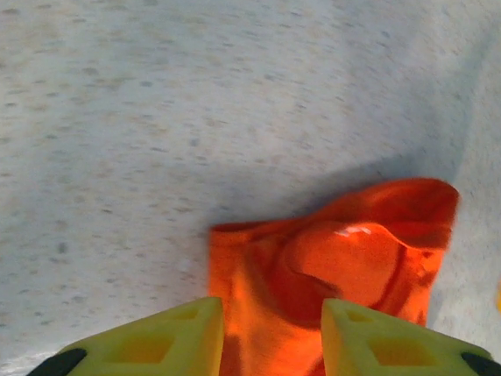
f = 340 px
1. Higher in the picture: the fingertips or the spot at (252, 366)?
the fingertips
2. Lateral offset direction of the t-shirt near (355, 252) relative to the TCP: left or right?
right
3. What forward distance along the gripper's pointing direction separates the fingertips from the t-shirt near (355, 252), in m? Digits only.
0.129
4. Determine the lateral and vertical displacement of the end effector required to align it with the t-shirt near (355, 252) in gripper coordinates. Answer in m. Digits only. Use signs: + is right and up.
[0.059, -0.076]
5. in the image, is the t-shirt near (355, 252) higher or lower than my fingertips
higher
